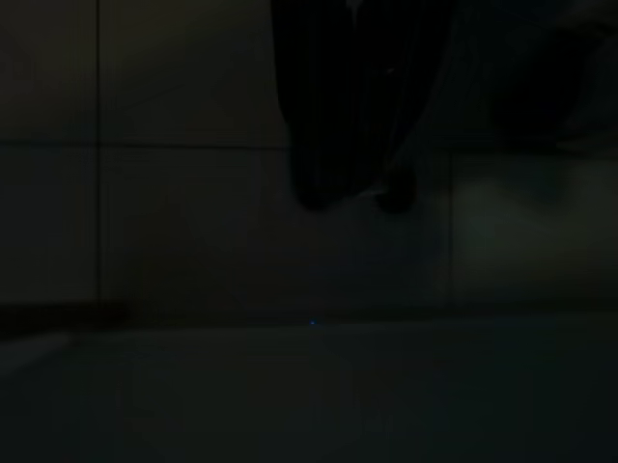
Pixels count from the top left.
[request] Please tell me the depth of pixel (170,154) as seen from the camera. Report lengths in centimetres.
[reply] 54.7 cm
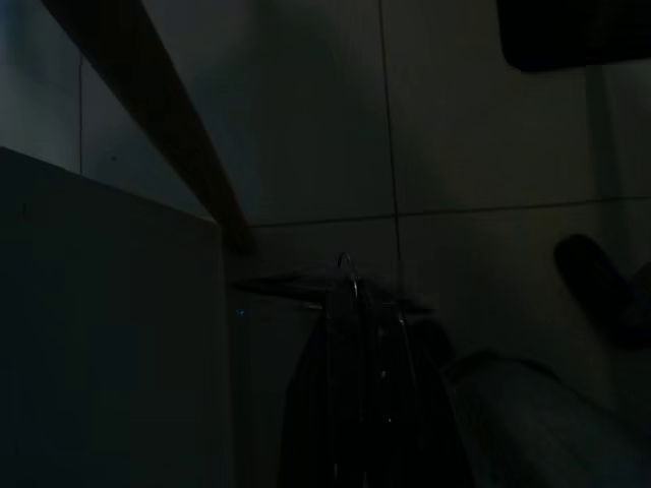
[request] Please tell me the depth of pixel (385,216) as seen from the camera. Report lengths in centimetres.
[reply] 65.5 cm
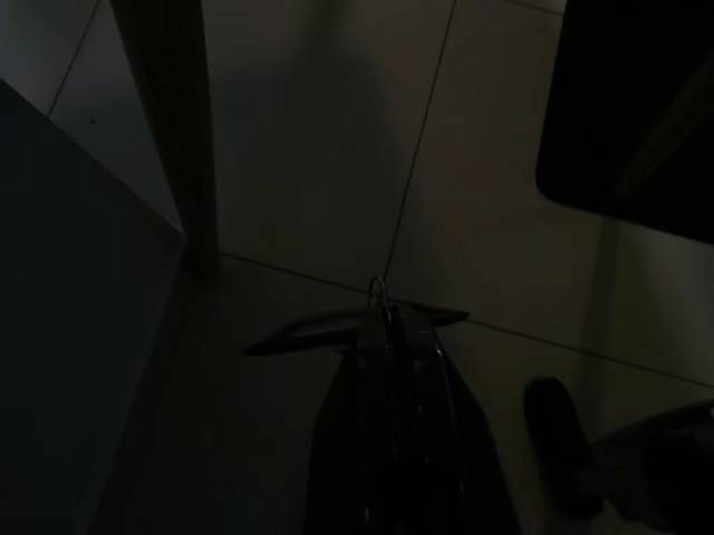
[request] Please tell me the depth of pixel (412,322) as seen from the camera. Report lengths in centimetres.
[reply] 9.4 cm
